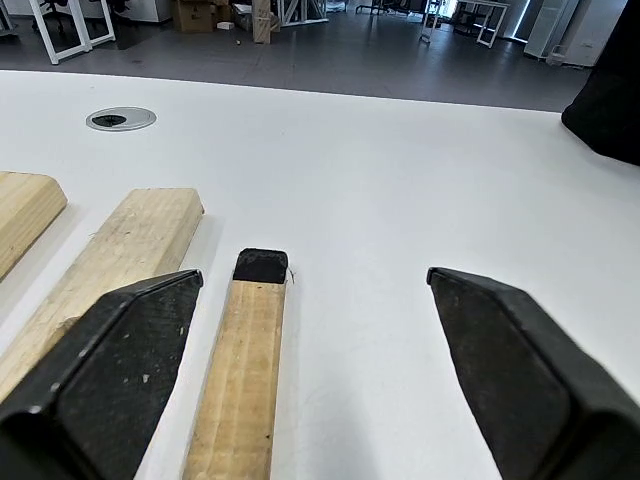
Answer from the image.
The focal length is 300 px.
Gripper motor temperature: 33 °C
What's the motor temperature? The gripper motor temperature is 33 °C.
Is the gap between the camera and the point at (240, 380) smaller than 6 centimetres? Write 1 for yes and 0 for no. 0
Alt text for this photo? Black gripper fingers over a white table with pieces of light wood on it.
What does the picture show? A gripper's two black fingers are open above a white tabletop with wooden pieces on the left, one of them black-tipped, and a dark grey floor with furniture and boxes behind.
